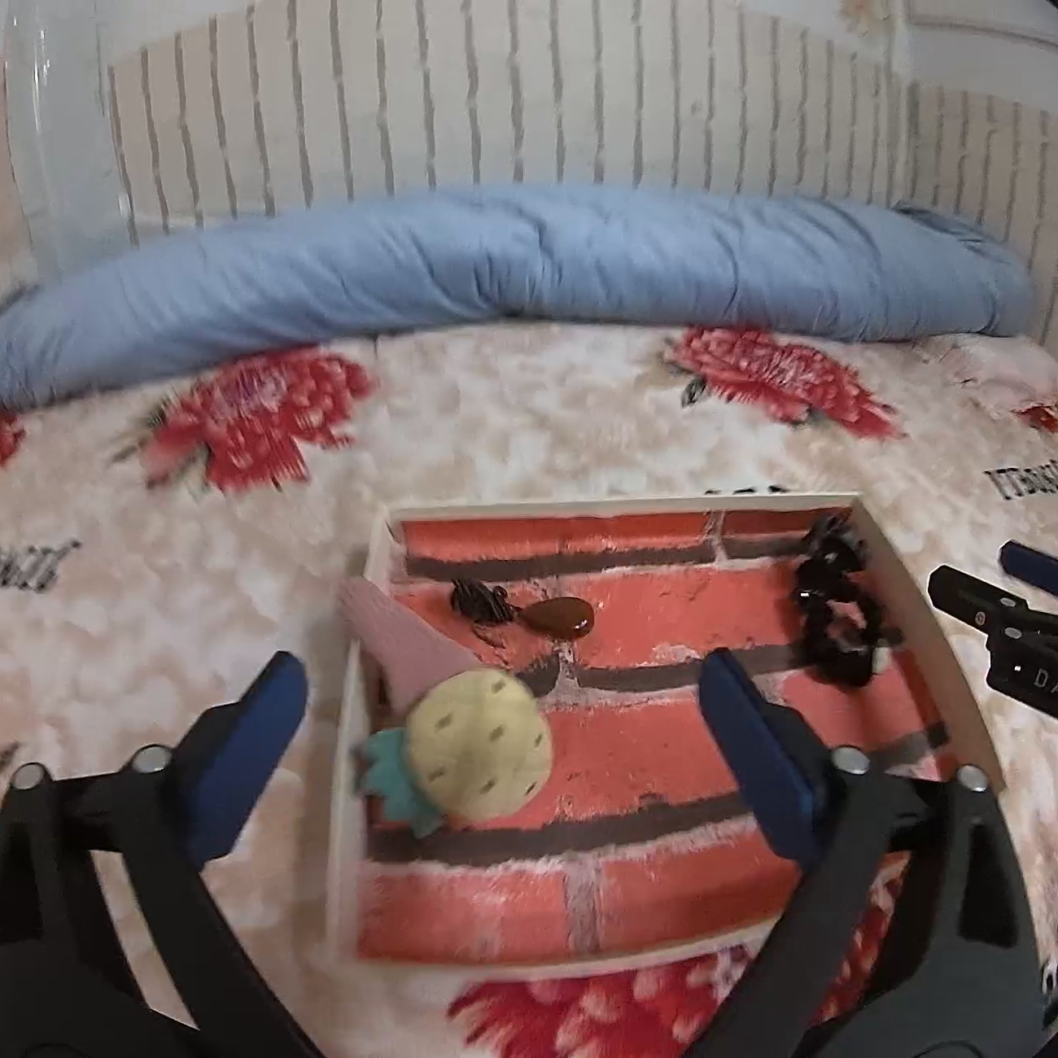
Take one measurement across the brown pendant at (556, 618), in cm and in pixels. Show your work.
True size ≈ 4.0 cm
Edges: (517, 618), (593, 618)
Size in the image = 593 - 517 = 76 px
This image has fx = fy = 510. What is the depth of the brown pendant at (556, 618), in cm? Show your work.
Distance = focal length × true size / size in the image = 510 × 4.0 / 76 = 26.8 cm
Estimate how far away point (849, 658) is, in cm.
22.2
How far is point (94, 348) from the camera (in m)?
0.486
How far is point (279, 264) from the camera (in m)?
0.513
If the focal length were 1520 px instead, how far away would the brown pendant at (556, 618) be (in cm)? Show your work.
Distance = focal length × true size / size in the image = 1520 × 4.0 / 76 = 80.0 cm
